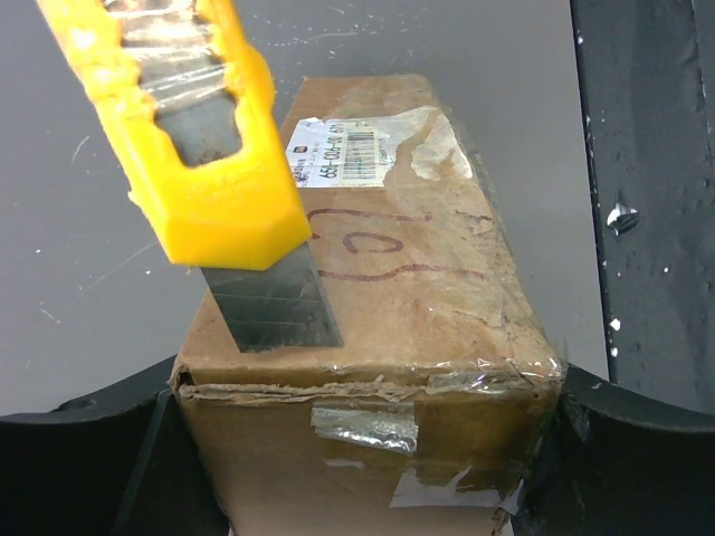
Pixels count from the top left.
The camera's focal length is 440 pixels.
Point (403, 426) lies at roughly 0.08 m from the camera.
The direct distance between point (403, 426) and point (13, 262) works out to 0.64 m.
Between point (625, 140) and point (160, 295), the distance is 0.42 m.
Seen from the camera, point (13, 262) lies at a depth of 0.54 m.
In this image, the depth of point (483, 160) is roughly 0.31 m.
